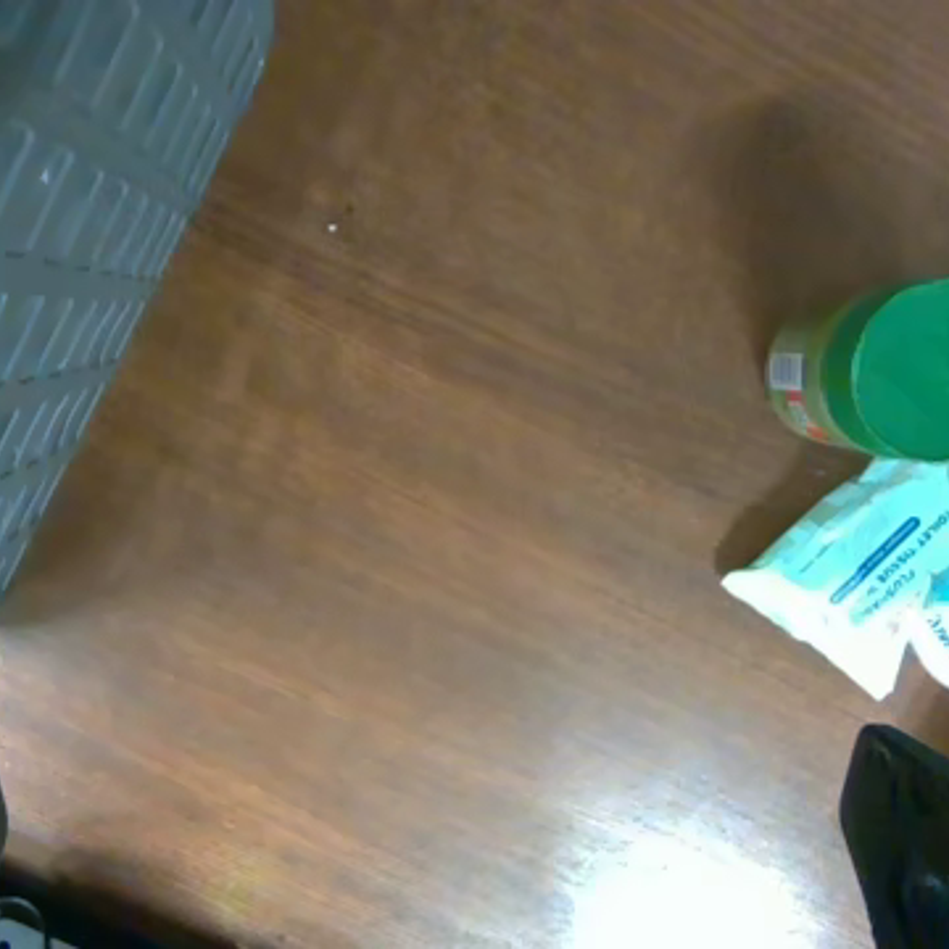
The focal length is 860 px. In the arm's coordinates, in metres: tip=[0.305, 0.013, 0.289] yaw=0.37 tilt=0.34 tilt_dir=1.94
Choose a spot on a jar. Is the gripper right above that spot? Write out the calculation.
Jar: at (897, 373)
Where the gripper would land: (427, 477)
Error right in the picture ≈ 0.168 m
Error up in the picture ≈ 0.049 m
Picture right, in the arm's axes = (cos(yaw), sin(yaw)) = (cos(0.37), sin(0.37)) = (0.932, 0.362)
Picture up, in the arm's axes = (-sin(yaw), cos(yaw)) = (-0.362, 0.932)
Move = error right · picture right + error up · picture up = 0.168 · (0.932, 0.362) + 0.049 · (-0.362, 0.932) = (0.139, 0.106) m
Goal = tip + move = (0.305, 0.013) + (0.139, 0.106) = (0.444, 0.119) m
Length of the move = √(0.139² + 0.106²) = 0.175 m
Lined up (within 0.02 m)? 0.175 ≥ 0.02, so no
